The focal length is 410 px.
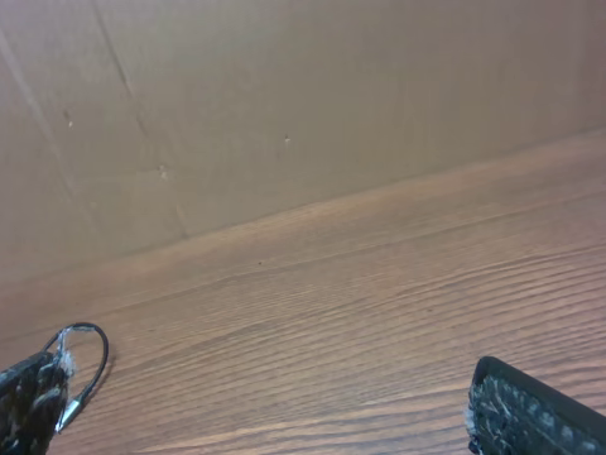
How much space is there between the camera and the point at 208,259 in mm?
558

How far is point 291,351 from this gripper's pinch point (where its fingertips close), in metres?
0.278

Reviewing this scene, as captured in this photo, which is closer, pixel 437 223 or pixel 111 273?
pixel 437 223

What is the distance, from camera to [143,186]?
0.606 metres

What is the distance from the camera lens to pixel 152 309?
482mm

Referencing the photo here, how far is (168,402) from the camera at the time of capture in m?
0.344

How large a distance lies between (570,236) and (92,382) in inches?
19.01

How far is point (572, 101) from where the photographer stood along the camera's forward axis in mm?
599

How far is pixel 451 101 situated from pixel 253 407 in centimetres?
48.3

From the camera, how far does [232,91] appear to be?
22.01 inches

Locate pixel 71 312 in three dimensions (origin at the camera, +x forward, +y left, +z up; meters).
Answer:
(0.527, 0.311, -0.115)

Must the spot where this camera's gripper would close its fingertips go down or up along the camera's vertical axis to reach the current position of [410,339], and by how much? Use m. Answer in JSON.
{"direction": "down", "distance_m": 0.057}

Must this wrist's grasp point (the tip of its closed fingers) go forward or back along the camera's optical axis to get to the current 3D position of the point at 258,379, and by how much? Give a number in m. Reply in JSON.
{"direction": "forward", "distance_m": 0.248}

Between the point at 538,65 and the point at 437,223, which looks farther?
the point at 538,65

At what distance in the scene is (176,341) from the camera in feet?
1.364

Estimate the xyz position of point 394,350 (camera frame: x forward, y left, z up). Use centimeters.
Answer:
(33.6, -7.3, -9.9)

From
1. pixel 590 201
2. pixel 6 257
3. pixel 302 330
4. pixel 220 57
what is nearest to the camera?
pixel 302 330

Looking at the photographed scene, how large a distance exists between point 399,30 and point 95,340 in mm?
539

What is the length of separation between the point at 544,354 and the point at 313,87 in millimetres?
417

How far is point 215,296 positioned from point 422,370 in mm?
251

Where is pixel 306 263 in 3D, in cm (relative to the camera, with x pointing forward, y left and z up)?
(48.7, -0.3, -4.2)

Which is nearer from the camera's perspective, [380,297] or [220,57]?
[380,297]

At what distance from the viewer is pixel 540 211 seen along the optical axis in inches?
17.99

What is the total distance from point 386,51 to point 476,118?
0.537ft

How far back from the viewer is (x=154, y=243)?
64.7 cm

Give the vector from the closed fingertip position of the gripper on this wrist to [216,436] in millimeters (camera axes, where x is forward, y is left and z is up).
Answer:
(208, 58, -123)

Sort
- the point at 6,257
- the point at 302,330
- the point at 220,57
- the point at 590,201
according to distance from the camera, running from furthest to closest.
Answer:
the point at 6,257
the point at 220,57
the point at 590,201
the point at 302,330
